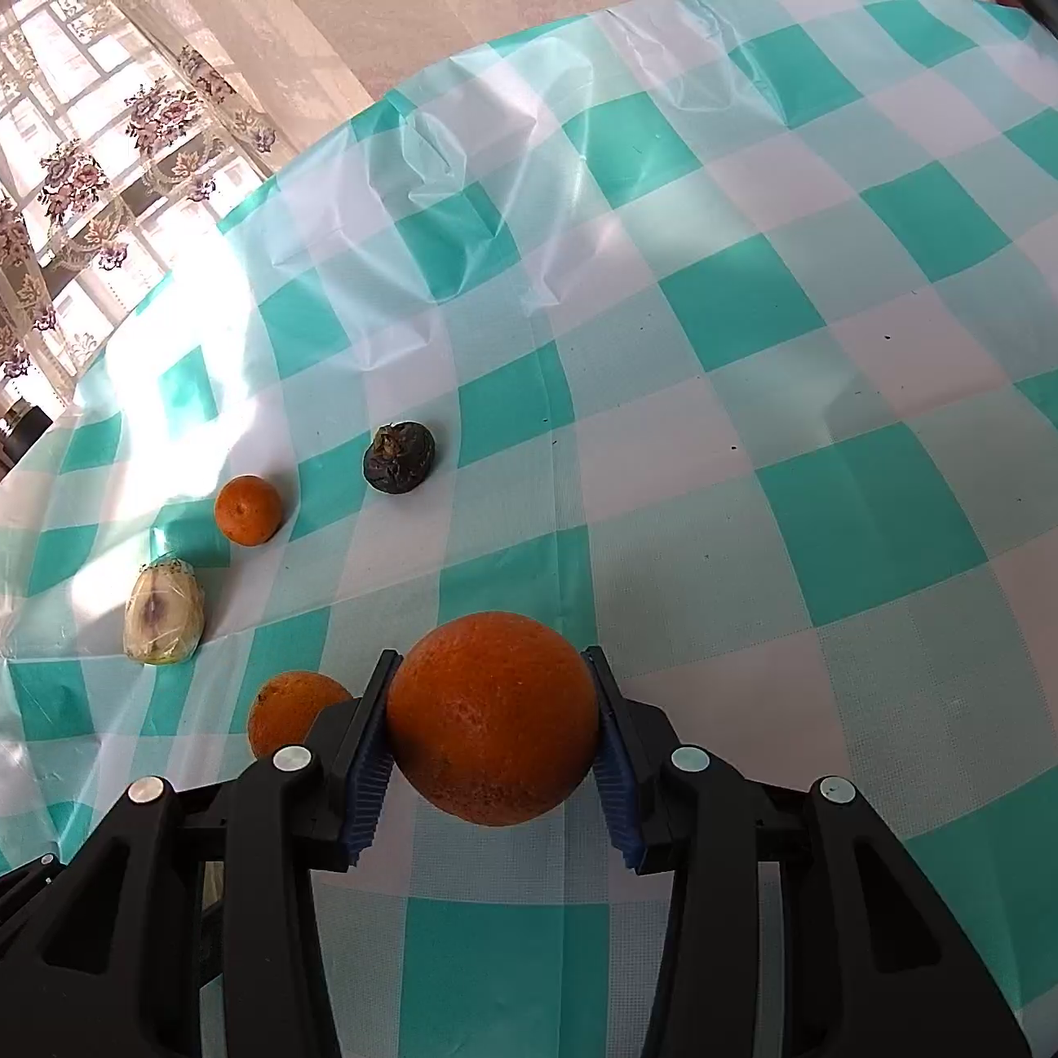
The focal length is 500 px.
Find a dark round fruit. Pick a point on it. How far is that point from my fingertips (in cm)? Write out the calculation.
Where the fingertips would meet: pixel (497, 680), depth ≈ 12.9 cm
Dark round fruit: pixel (397, 462), depth ≈ 21.6 cm
Ahead = object depth − fingertip depth = 21.6 − 12.9 = 8.7 cm
Right of the fingertips ≈ -4.3 cm
Down from the fingertips ≈ -7.1 cm
Straight-line distance = √(ahead² + right² + down²) = √(8.7² + (-4.3)² + (-7.1)²) = 12.0 cm
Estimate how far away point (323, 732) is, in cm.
8.8
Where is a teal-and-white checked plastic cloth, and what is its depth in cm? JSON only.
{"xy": [755, 314], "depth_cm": 16.5}
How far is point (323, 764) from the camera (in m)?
0.08
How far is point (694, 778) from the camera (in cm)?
6.9
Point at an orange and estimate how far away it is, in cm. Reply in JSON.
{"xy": [492, 712], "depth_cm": 8.5}
